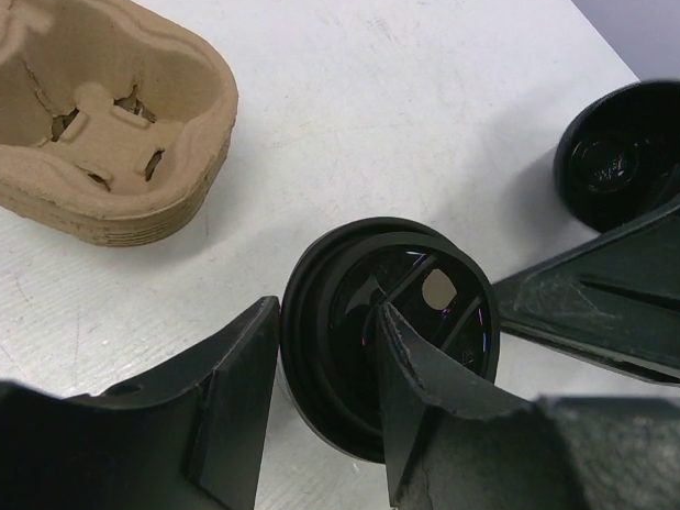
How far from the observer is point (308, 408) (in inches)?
5.57

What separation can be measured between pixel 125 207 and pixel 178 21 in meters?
0.186

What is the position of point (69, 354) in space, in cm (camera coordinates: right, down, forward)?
(-13.1, 4.8, 20.7)

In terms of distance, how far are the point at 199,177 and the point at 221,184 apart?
0.080 meters

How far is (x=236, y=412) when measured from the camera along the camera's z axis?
91 millimetres

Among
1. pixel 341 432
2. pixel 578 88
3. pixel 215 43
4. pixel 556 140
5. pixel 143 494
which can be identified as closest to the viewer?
pixel 143 494

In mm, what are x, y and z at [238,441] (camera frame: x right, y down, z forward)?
(-22, 41, 93)

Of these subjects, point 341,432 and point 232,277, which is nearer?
point 341,432

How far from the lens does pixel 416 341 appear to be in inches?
4.10

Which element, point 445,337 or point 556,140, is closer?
point 445,337

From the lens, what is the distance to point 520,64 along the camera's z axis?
1.241 ft

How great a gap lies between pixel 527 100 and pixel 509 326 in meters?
0.271

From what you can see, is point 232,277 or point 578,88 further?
point 578,88

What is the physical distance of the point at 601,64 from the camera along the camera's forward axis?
0.413 metres

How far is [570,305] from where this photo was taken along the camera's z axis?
0.524 ft

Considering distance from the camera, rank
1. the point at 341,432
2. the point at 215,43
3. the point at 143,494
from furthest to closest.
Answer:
the point at 215,43 → the point at 341,432 → the point at 143,494

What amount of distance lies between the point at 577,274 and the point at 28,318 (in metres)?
0.246

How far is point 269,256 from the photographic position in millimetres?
254

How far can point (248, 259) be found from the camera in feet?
0.818

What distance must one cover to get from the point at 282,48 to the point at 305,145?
0.079 m

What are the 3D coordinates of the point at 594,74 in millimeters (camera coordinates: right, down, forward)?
(240, -170, 405)

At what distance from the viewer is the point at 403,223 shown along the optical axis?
16.6cm

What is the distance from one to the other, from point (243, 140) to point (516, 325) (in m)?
0.196
